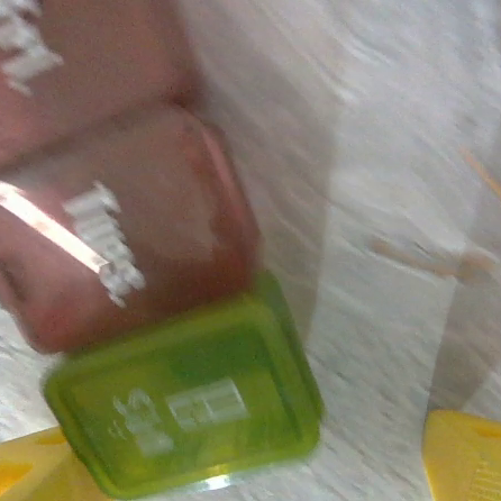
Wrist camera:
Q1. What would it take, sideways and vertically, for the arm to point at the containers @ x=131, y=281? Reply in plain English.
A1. The sideways and vertical offset from the gripper's axis to the containers @ x=131, y=281 is 20 mm left and 44 mm up.

